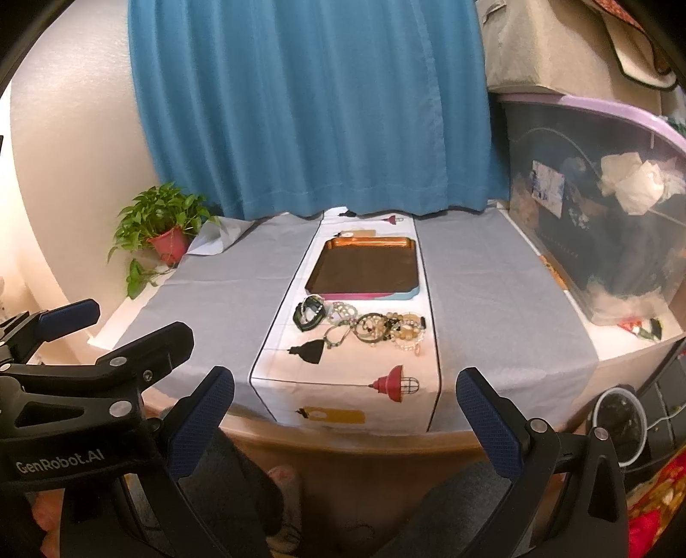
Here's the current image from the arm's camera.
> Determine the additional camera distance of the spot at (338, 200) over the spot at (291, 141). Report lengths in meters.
around 0.174 m
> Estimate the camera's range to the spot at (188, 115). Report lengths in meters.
around 0.702 m
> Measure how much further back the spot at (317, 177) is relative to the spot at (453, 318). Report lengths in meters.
around 0.385 m
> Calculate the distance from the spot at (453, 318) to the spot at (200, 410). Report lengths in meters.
around 0.475 m
